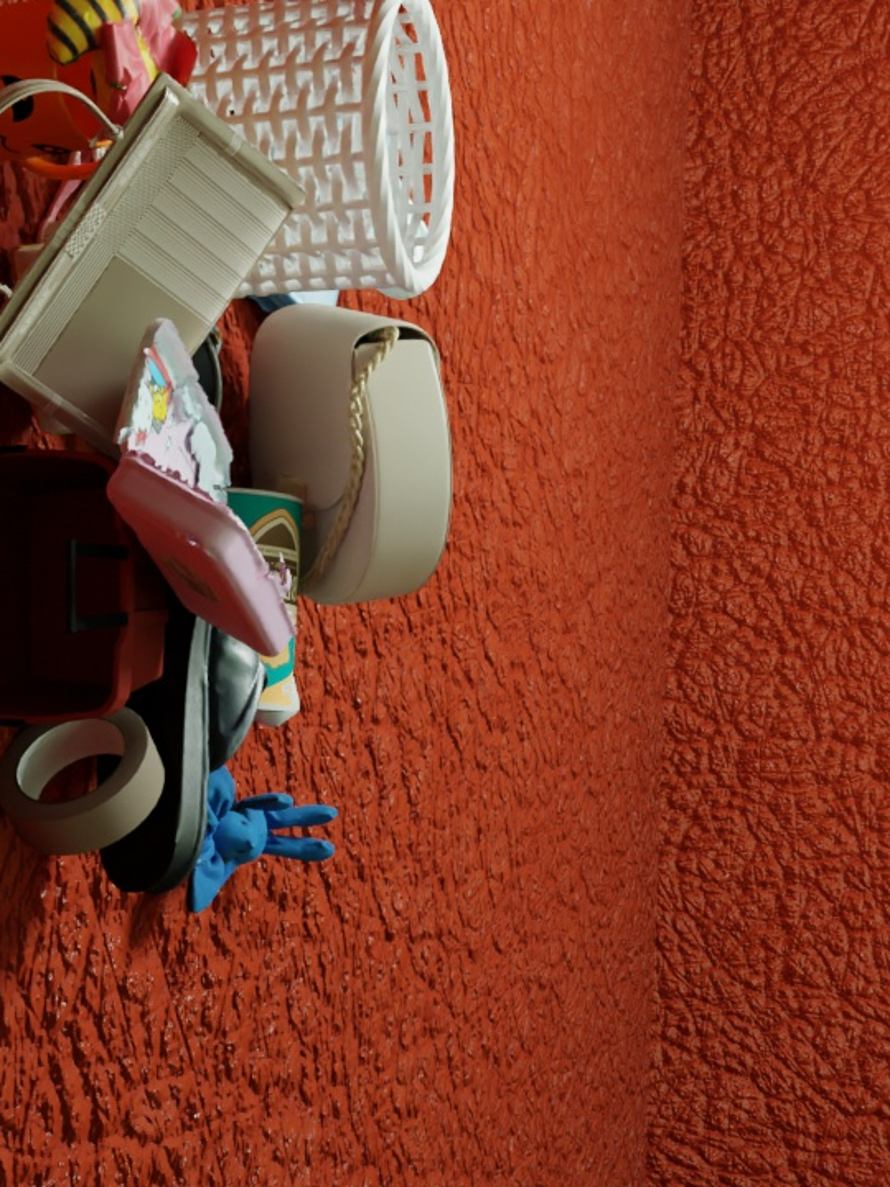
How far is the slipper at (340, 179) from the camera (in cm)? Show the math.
Edges: (387, 53), (386, 295)
Real size across the line of sight ≈ 18.8 cm
Apparent size = √((387 - 386)² + (295 - 53)²) = 242 px
Focal length ≈ 1510 px
Depth = focal length × real size / apparent size = 1510 × 18.8 / 242 = 117.3 cm
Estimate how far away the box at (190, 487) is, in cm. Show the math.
Edges: (145, 332), (279, 653)
Real size across the line of sight ≈ 18.6 cm
Apparent size = √((279 - 145)² + (653 - 332)²) = 348 px
Depth = focal length × real size / apparent size = 1510 × 18.6 / 348 = 80.7 cm
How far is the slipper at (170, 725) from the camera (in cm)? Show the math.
Edges: (217, 634), (121, 890)
Real size across the line of sight ≈ 17.2 cm
Apparent size = √((217 - 121)² + (890 - 634)²) = 273 px
Depth = focal length × real size / apparent size = 1510 × 17.2 / 273 = 95.1 cm
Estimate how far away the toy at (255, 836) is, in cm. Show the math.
Edges: (198, 852), (334, 852)
Real size across the line of sight ≈ 9.9 cm
Apparent size = 334 - 198 = 136 px
Depth = focal length × real size / apparent size = 1510 × 9.9 / 136 = 109.9 cm
